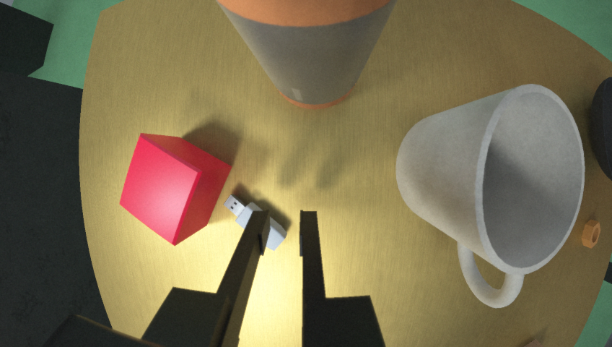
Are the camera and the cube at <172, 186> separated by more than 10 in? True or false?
false
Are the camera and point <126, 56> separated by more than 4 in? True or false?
true
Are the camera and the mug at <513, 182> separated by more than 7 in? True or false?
false
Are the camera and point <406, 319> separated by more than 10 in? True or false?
false
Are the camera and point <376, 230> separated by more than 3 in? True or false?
true
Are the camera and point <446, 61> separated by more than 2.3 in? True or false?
true
